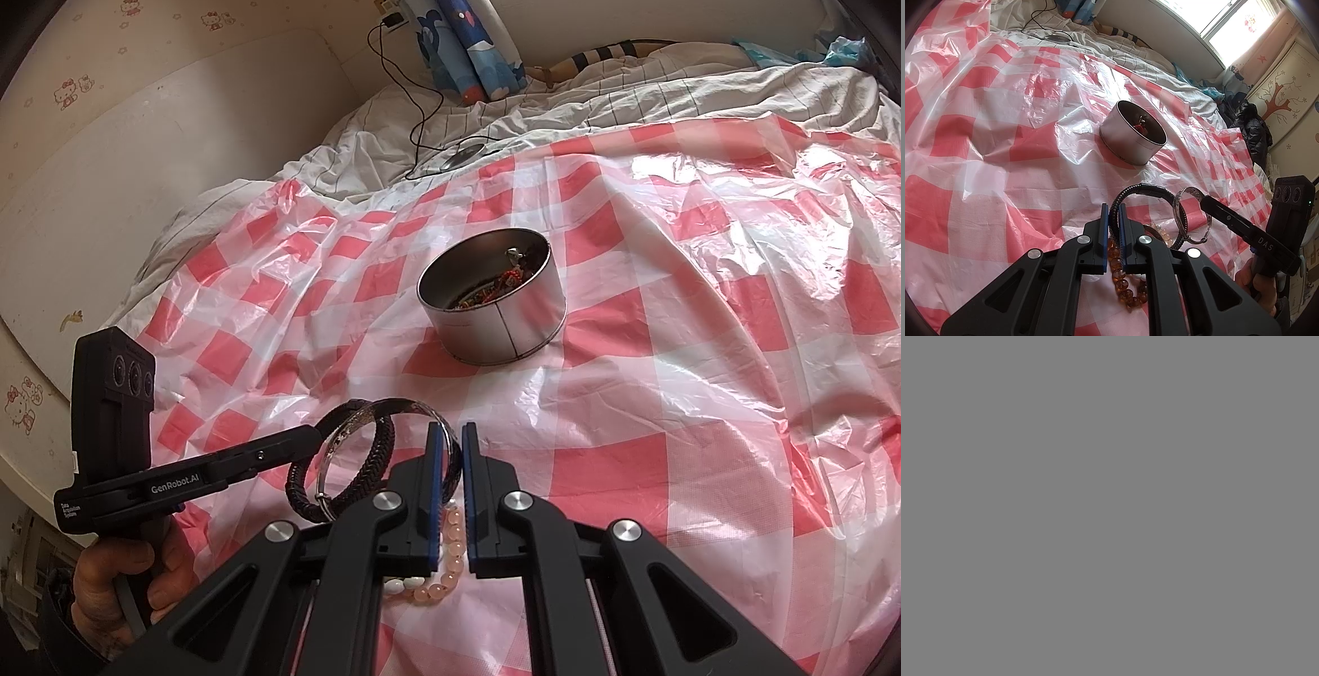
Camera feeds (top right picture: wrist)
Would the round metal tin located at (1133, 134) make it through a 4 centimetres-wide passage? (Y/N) N
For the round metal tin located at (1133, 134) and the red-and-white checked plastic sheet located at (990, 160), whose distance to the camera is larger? Of the round metal tin located at (1133, 134) and the red-and-white checked plastic sheet located at (990, 160), the camera is farther from the round metal tin.
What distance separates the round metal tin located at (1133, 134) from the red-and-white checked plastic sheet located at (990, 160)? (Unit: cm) The distance from the round metal tin located at (1133, 134) to the red-and-white checked plastic sheet located at (990, 160) is 17.3 centimetres.
